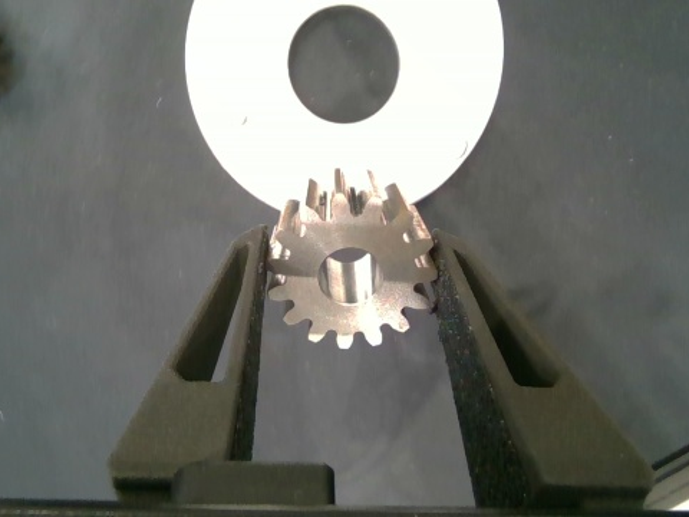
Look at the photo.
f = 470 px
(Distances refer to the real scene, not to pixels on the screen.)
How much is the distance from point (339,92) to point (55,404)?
226 mm
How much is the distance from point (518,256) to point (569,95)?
79 mm
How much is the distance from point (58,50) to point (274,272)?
175 mm
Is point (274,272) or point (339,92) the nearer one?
Point (274,272)
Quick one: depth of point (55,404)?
247 mm
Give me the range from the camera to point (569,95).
223 mm
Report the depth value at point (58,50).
202 mm
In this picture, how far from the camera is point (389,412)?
262 mm
